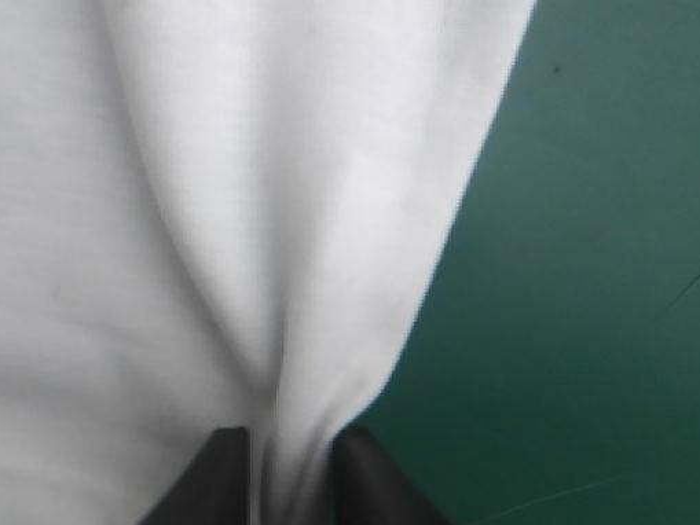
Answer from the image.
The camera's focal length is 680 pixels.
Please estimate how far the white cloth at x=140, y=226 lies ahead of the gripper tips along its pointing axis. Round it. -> 1in
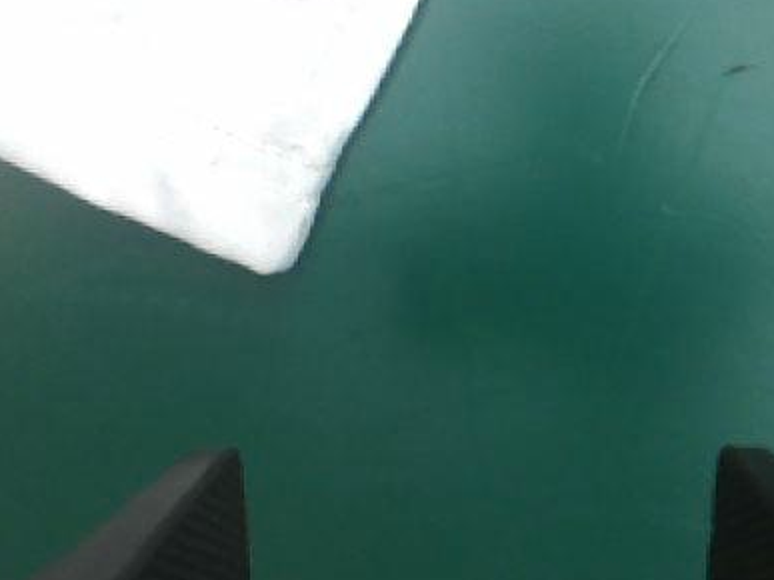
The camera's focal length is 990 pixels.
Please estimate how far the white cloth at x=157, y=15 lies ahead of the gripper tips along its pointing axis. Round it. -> 3in
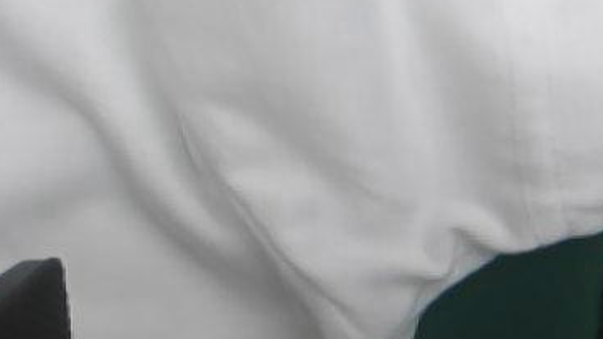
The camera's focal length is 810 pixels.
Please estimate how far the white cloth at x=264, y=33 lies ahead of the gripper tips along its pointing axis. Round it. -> 2in
